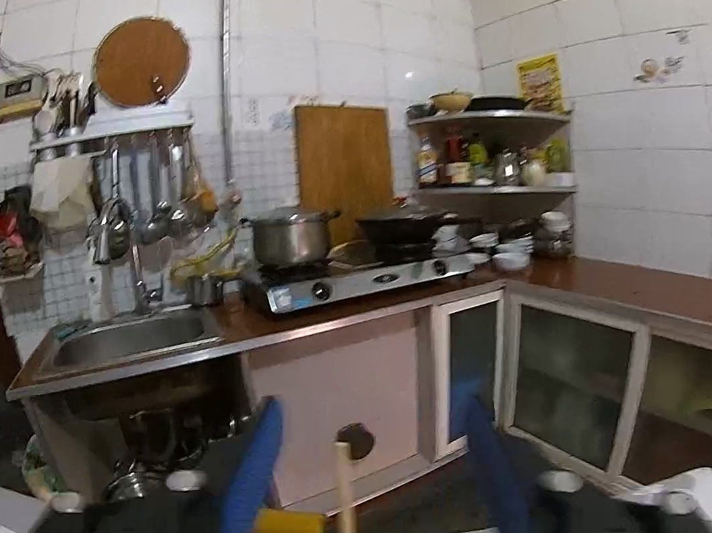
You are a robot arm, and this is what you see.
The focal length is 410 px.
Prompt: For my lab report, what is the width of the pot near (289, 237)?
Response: 23.2 cm

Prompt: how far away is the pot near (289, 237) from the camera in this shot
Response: 116.2 cm

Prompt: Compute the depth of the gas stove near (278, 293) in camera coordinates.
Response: 104.3 cm

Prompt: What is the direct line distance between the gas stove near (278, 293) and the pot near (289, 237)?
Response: 20.2 cm

